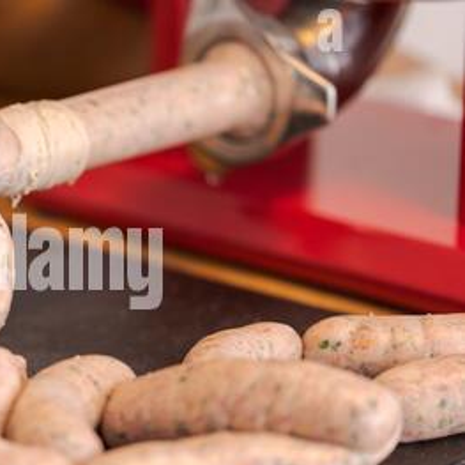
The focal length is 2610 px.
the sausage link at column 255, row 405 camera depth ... 99.0 centimeters.
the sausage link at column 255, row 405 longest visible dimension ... 11.0 centimeters.
